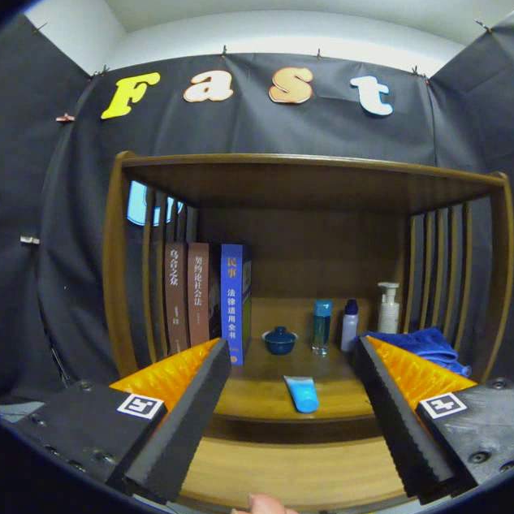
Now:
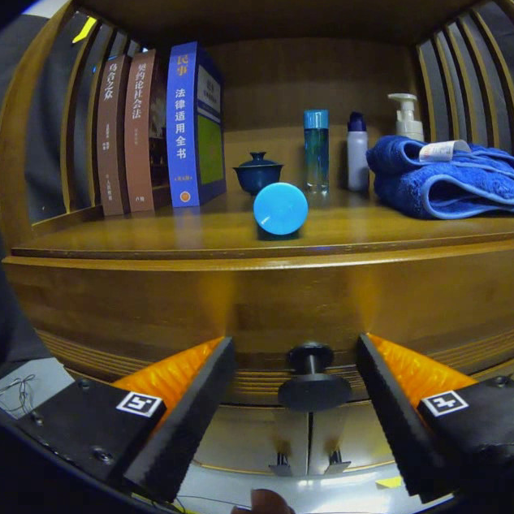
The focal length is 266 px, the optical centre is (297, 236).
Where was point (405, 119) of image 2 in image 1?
[387, 303]
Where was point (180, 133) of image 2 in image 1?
[232, 322]
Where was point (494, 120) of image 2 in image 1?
[448, 315]
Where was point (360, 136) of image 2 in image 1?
[353, 319]
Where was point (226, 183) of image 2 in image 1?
[253, 333]
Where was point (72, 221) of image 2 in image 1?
hidden
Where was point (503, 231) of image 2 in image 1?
hidden
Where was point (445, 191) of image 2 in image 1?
hidden
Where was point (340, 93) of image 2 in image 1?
[344, 271]
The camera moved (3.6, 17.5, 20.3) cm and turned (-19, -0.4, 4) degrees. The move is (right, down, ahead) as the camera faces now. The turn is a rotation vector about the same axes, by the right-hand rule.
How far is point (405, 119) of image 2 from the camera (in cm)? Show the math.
Match in image 1: (387, 303)
Lens distortion: too large to triangulate
Depth by eye ~ 34.7 cm
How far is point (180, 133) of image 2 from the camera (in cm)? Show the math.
Match in image 1: (232, 322)
Lens distortion: too large to triangulate
Depth by eye ~ 28.7 cm
